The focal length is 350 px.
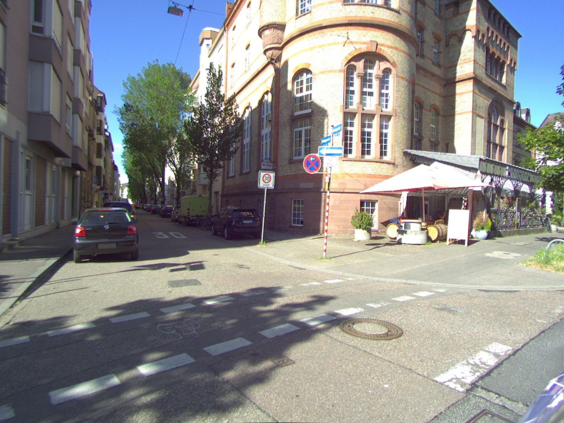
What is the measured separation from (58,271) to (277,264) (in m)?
5.23

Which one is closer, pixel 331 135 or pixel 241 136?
pixel 331 135

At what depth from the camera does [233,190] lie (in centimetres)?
3026

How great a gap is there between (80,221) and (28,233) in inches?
257

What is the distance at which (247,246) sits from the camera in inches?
552

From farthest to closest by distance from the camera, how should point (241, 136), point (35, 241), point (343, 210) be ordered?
point (241, 136), point (343, 210), point (35, 241)

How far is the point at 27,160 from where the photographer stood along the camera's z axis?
14331 millimetres

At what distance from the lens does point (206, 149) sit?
24235 mm

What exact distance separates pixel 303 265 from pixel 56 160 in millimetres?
16001

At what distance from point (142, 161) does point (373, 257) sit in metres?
61.8

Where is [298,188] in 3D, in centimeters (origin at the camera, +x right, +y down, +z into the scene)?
(92, -124, 1915)

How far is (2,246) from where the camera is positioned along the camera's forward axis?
32.6 feet

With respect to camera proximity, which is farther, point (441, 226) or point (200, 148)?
point (200, 148)

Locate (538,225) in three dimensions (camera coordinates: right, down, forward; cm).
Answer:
(1613, 81, 2209)

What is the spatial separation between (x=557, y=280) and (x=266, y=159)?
15.8 meters

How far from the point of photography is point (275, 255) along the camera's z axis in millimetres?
11487

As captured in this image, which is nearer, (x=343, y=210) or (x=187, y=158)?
(x=343, y=210)

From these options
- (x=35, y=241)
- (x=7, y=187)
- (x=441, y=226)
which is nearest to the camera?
(x=7, y=187)

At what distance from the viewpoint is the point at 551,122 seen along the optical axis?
13501 millimetres

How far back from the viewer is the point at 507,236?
17.1m

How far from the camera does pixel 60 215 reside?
19.8 meters

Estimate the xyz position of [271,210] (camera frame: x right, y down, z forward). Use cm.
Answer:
(-65, -9, 2190)

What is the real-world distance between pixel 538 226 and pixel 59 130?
26.6m
